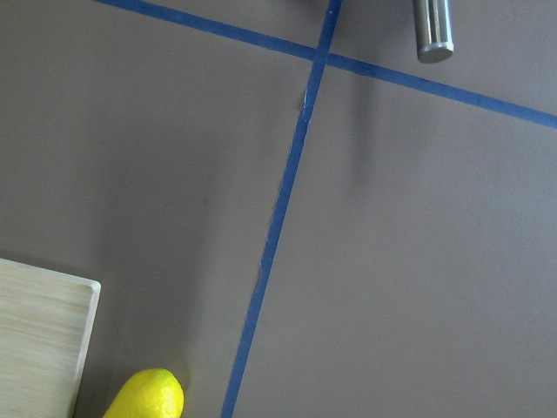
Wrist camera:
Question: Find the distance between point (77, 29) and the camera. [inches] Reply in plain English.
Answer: I'd estimate 12.8 in.

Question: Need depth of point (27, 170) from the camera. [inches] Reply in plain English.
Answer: It's roughly 13.0 in from the lens.

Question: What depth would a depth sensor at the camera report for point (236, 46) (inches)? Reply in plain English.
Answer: Close to 13.0 in.

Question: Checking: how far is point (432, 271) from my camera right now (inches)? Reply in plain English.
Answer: Its depth is about 13.7 in.

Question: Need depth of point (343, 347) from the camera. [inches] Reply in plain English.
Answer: It's roughly 13.7 in from the lens.

